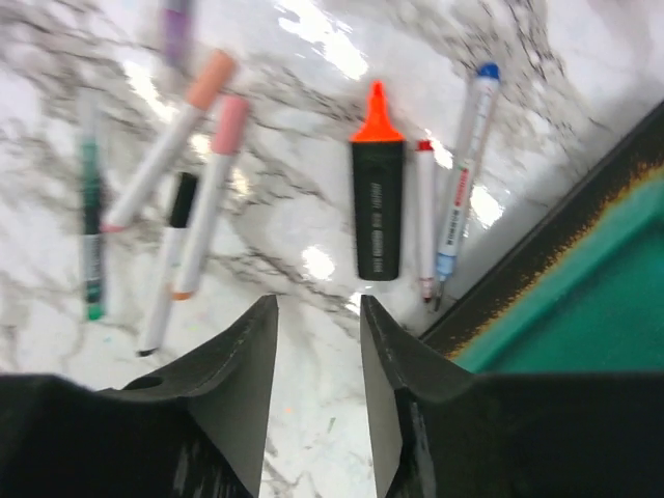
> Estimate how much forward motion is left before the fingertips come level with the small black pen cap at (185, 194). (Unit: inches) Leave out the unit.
3.6
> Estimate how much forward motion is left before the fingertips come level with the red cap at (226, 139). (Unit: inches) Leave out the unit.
4.1
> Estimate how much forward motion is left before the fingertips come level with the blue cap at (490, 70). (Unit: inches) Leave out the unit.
4.0
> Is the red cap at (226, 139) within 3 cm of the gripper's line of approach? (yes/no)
no
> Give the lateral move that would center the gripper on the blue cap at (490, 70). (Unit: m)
right 0.078
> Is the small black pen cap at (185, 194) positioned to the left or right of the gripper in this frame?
left
